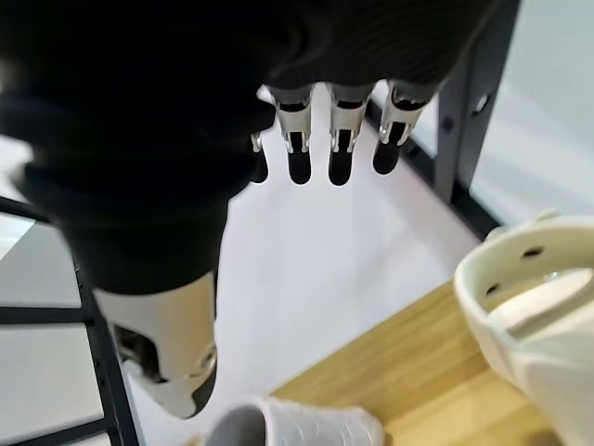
estimated depth of the spot at x=194, y=341	0.070 m
nearest to cam (the spot at x=500, y=195|the spot at x=558, y=379)	the spot at x=558, y=379
the spot at x=368, y=334 depth value	0.290 m
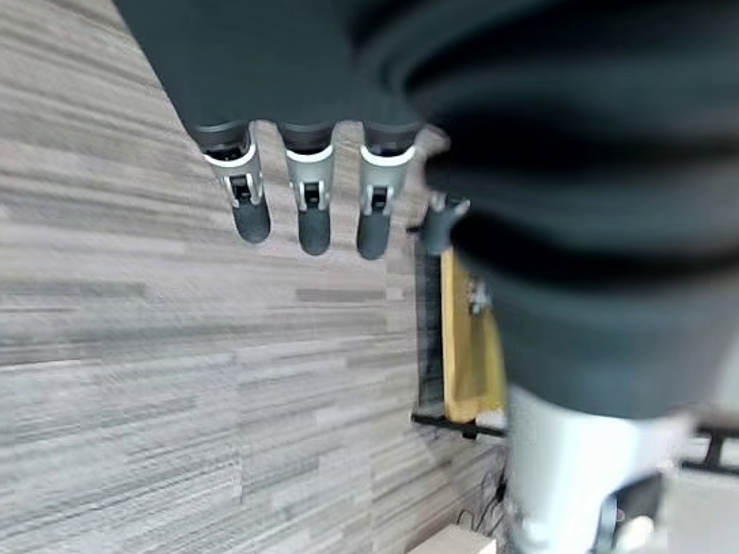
estimated depth of the spot at x=6, y=257	0.540 m
nearest to cam (the spot at x=143, y=122|the spot at x=688, y=64)	the spot at x=688, y=64
the spot at x=481, y=427 depth value	1.024 m
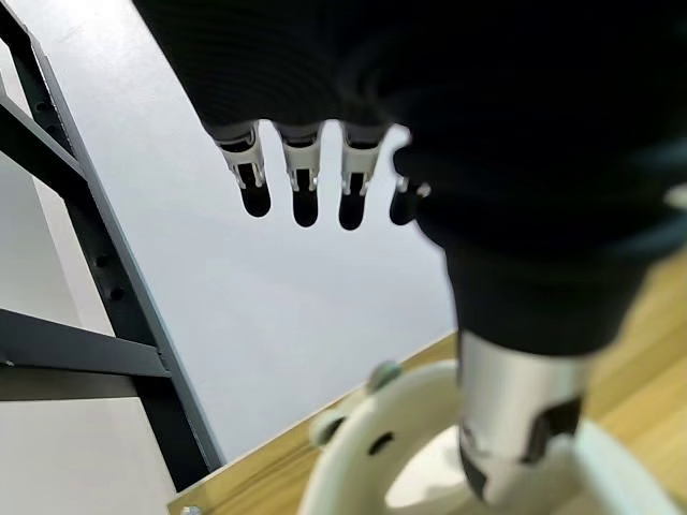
estimated depth of the spot at x=582, y=479	0.097 m
the spot at x=536, y=447 depth value	0.081 m
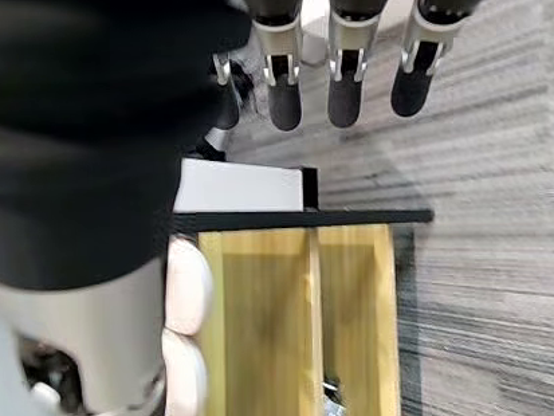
estimated depth of the spot at x=337, y=238	0.717 m
the spot at x=102, y=317 depth value	0.061 m
